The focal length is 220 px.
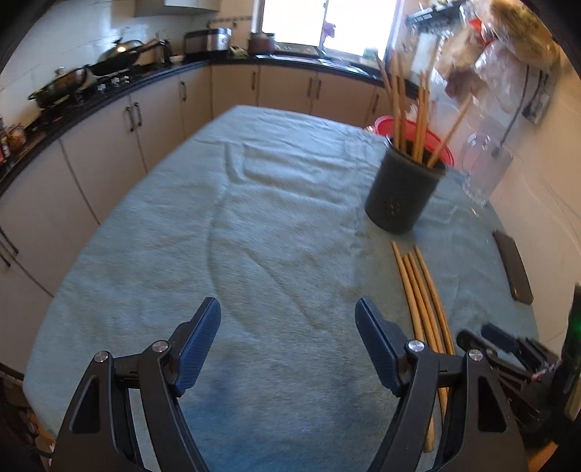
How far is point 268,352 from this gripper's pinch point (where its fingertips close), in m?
0.062

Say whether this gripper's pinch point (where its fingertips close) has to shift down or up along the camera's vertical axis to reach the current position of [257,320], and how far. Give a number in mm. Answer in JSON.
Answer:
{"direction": "down", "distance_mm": 30}

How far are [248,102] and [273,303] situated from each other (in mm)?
1507

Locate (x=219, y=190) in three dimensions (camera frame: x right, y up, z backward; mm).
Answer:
(-89, 65, -268)

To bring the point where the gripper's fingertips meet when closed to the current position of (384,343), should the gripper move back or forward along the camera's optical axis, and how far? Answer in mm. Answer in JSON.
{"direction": "back", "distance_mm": 53}

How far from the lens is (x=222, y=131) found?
37.9 centimetres

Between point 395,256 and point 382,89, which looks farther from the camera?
point 382,89

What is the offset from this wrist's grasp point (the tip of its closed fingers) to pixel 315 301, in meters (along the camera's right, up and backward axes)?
(0.023, -0.018, -0.063)

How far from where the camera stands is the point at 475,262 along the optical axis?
0.253 meters

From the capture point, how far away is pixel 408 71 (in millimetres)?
1168

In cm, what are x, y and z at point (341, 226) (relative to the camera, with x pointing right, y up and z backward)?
(6.1, 1.9, -25.7)

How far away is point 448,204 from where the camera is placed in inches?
13.16

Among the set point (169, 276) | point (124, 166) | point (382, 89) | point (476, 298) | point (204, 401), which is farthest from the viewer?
point (382, 89)

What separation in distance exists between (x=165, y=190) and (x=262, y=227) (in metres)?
0.146

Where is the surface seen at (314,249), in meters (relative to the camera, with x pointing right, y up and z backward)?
(0.026, -0.008, -0.230)

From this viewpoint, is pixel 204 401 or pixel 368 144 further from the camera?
pixel 368 144

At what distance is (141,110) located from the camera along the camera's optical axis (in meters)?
0.730

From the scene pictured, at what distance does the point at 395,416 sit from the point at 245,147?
14.90 inches

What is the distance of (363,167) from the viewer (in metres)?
0.356

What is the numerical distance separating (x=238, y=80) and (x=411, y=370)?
5.272 ft

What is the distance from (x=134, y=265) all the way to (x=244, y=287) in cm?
11.7

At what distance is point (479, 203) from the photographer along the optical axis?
0.370 metres

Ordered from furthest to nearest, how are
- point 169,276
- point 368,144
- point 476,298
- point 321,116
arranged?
point 321,116
point 368,144
point 476,298
point 169,276

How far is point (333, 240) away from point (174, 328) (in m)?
0.181

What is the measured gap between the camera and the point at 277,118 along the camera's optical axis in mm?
449

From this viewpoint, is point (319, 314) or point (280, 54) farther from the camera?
point (280, 54)

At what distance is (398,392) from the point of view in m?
0.058
